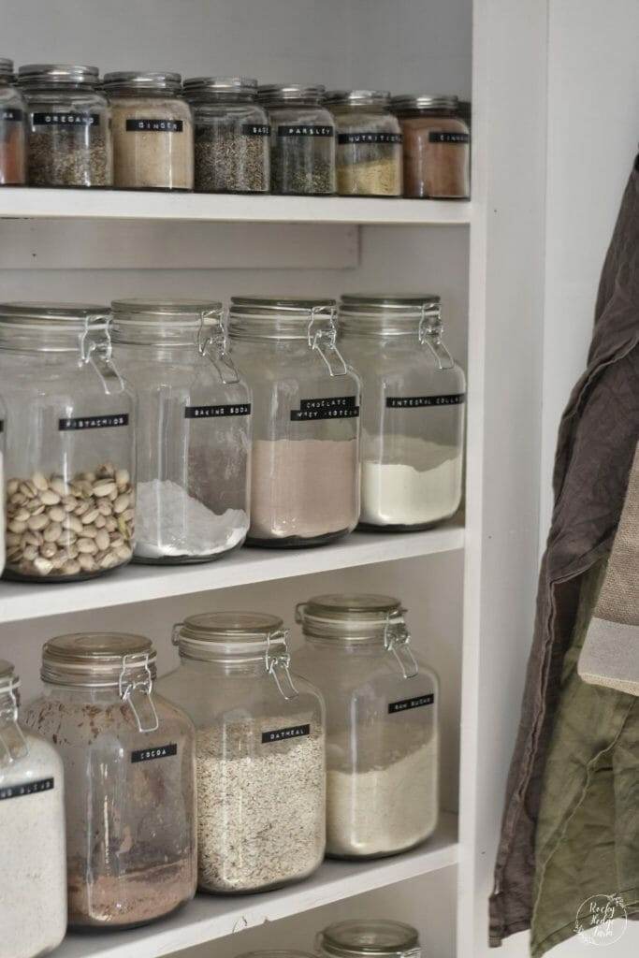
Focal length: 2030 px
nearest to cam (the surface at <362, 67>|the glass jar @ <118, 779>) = glass jar @ <118, 779>
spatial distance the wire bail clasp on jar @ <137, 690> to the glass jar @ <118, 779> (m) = 0.08
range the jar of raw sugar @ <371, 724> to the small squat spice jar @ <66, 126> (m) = 0.65
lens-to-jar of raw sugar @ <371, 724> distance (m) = 1.96
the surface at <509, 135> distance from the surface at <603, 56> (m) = 0.12
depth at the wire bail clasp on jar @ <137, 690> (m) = 1.80
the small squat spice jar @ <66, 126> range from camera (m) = 1.69
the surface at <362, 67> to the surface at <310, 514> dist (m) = 0.58
